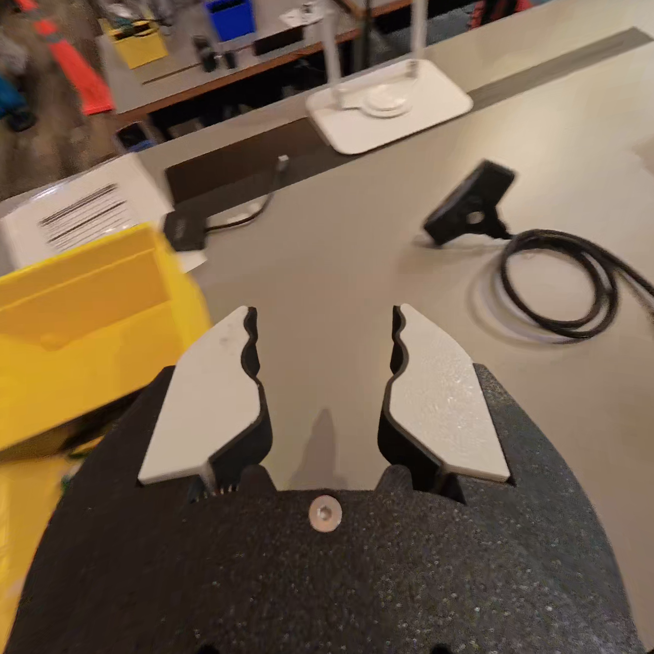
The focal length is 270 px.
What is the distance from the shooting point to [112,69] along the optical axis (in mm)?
1363

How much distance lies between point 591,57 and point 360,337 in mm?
613

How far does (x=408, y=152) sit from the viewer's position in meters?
0.405

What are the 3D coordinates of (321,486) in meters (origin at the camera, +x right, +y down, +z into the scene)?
(-0.005, 0.150, 0.259)

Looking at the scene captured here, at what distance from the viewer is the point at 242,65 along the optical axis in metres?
1.276

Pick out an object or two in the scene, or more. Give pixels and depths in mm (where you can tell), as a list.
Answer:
- white printed sheet (81, 212): 414 mm
- coiled black braided cable (562, 279)
- small black box (184, 228): 370 mm
- grey table (318, 254): 354 mm
- yellow bin (81, 318): 309 mm

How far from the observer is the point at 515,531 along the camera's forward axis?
0.051 m

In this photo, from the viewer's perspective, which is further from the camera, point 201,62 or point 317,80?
point 317,80

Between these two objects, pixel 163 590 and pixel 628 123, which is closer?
pixel 163 590

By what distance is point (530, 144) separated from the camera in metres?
0.391

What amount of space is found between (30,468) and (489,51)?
85.2 cm

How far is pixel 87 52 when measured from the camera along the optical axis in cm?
287.1

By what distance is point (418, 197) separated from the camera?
1.228 ft

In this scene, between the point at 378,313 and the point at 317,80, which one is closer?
the point at 378,313

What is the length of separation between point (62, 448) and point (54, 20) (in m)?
5.650

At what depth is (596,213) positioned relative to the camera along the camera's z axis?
341 mm

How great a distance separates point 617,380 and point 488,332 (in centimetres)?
12.3

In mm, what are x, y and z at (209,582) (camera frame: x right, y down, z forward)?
(-18, 39, 42)
